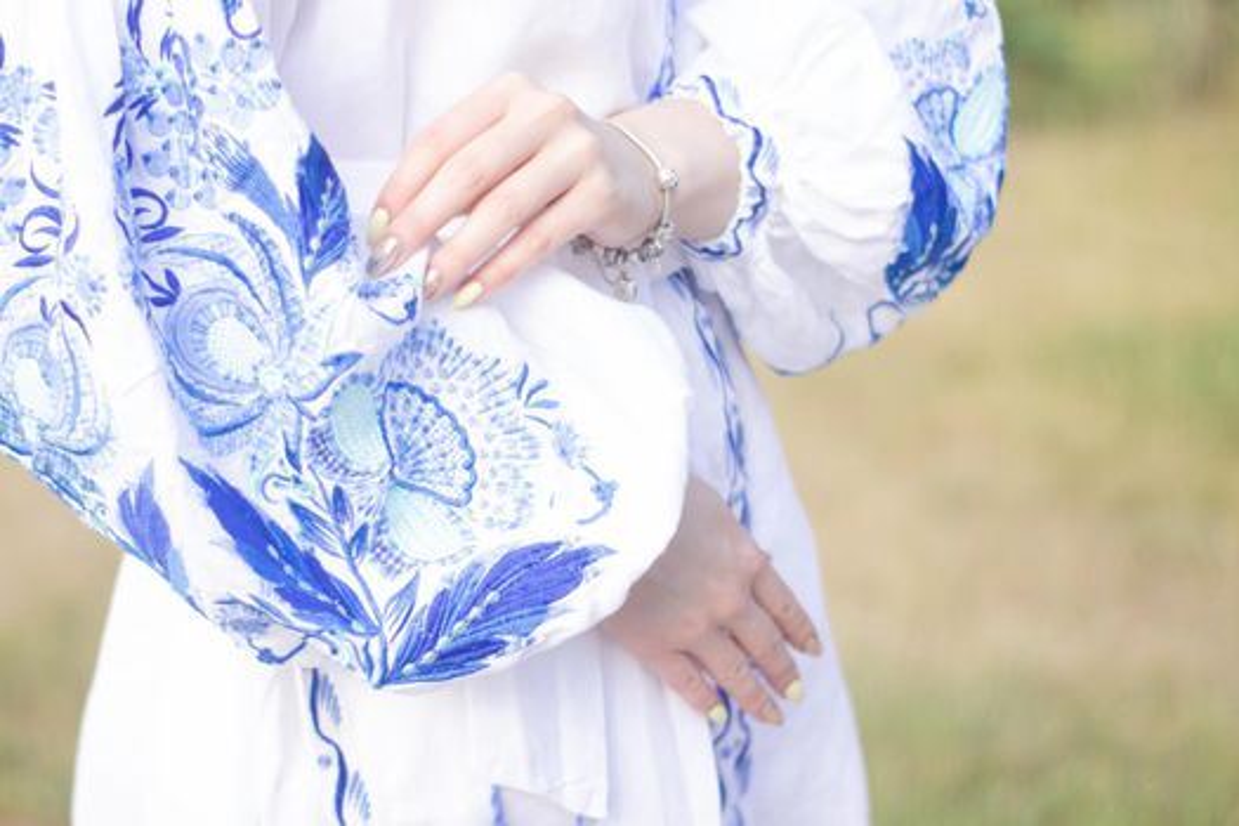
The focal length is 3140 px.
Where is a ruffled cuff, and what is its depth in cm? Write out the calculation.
Pixel: (749, 164)
Edges: (723, 79), (746, 248)
Span in pixels = √((746 - 723)² + (248 - 79)²) = 171 px
True span ≈ 8.5 cm
Depth = focal length · true span / span in pixels = 3140 · 8.5 / 171 = 156.1 cm
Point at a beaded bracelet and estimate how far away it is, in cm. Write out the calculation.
Pixel: (647, 244)
Edges: (617, 296), (657, 156)
Span in pixels = √((657 - 617)² + (296 - 156)²) = 146 px
True span ≈ 7.0 cm
Depth = focal length · true span / span in pixels = 3140 · 7.0 / 146 = 150.5 cm
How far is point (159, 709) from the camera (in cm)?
150.1
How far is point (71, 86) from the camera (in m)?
1.331
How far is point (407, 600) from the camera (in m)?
1.375
